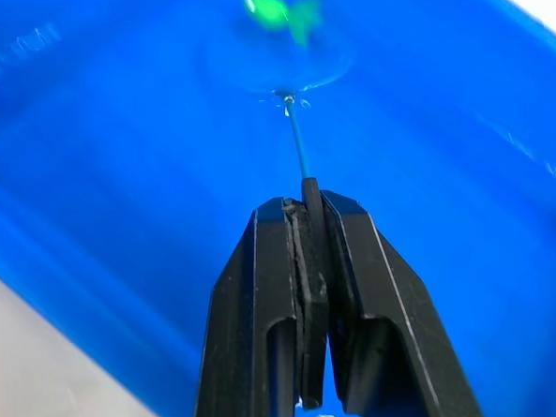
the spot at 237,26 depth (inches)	7.4
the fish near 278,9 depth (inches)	7.5
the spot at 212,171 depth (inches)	6.4
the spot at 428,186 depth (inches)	7.6
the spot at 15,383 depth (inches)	5.1
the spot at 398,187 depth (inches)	7.4
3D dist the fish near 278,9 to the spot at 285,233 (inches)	6.4
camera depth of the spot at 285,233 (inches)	2.8
